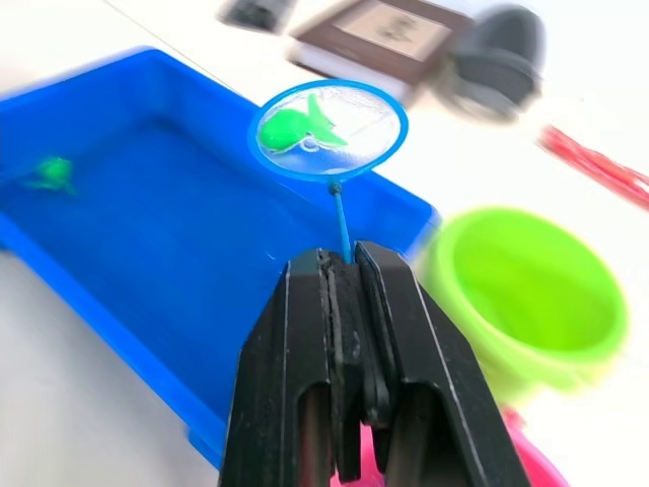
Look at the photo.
### Need depth of pixel (x=176, y=109) from the camera. In centimeters, please. Format: JSON
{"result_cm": 33.8}

### Need to know how much deeper pixel (x=147, y=24) is than pixel (x=188, y=143). In centimeters, please. Format: JSON
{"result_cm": 17.0}

### If I'm looking through this camera, how far away is the bright green toy fish at pixel (x=298, y=126) (centimeters)? Format: JSON
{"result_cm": 20.2}

### Which has the larger depth value, pixel (x=316, y=95) or pixel (x=235, y=35)? Format: JSON
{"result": "pixel (x=235, y=35)"}

### Is it pixel (x=636, y=175) or pixel (x=341, y=153) that's farther from the camera? Format: JSON
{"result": "pixel (x=636, y=175)"}

